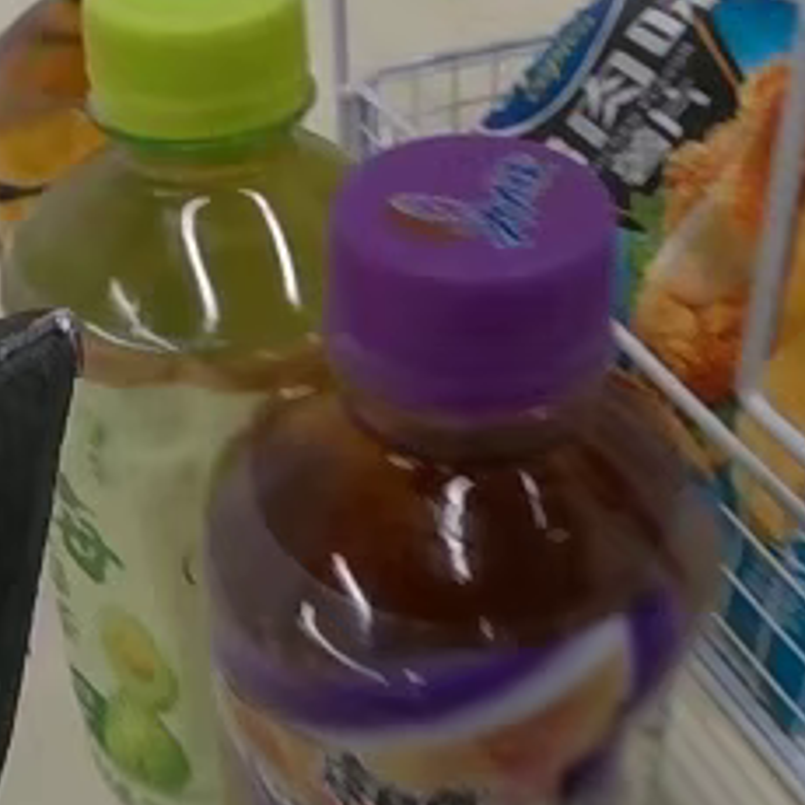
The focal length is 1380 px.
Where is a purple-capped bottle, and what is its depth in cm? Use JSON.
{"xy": [453, 607], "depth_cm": 14.0}
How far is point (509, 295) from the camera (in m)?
0.132
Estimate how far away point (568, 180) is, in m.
0.145
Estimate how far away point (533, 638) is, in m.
0.140
